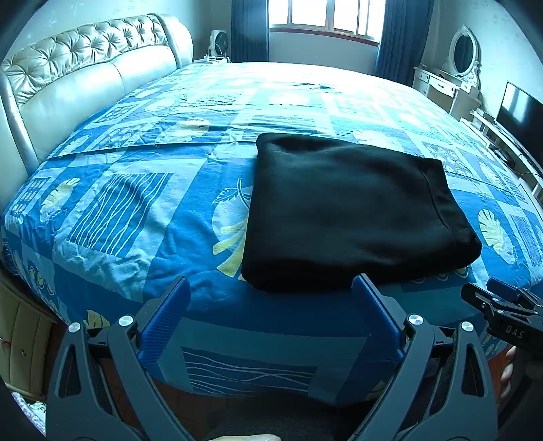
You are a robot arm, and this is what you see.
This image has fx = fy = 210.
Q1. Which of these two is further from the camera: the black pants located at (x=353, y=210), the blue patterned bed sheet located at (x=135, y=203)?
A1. The more distant is the blue patterned bed sheet.

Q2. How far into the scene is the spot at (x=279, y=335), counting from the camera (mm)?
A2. It's 164 millimeters away.

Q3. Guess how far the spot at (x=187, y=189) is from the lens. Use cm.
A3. Maybe 27.0 centimeters.

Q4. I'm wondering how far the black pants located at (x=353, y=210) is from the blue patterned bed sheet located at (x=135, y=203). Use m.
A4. My estimate is 0.281 meters.

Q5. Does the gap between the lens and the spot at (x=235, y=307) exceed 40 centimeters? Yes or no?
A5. No.

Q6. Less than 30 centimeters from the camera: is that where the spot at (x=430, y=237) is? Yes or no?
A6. Yes.

